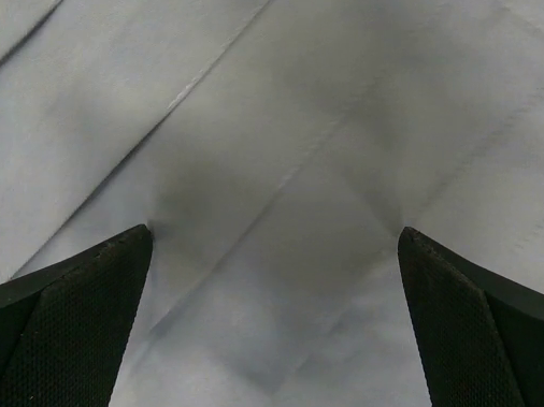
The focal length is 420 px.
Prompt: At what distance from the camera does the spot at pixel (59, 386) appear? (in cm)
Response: 9.5cm

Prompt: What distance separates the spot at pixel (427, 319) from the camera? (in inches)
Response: 4.6in

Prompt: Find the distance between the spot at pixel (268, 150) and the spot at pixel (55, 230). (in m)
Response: 0.082m

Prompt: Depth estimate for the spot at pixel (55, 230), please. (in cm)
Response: 15.5cm

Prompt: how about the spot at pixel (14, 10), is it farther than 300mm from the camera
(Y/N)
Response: N

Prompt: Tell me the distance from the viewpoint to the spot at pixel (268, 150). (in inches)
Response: 5.8in

